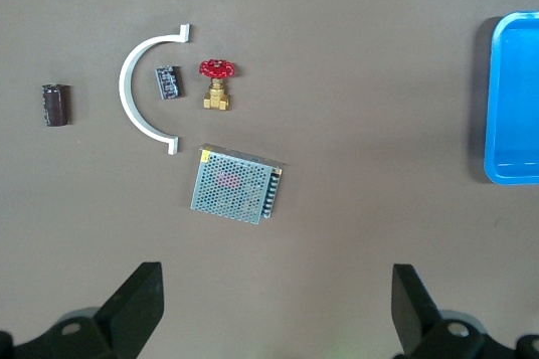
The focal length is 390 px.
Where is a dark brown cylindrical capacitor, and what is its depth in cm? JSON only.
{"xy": [55, 116], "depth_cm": 59.1}
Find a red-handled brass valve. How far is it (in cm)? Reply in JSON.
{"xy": [214, 68], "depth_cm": 56.4}
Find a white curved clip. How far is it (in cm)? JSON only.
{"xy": [134, 116], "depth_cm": 59.4}
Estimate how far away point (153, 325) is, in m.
0.142
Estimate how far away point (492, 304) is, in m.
0.695
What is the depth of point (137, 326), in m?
0.129
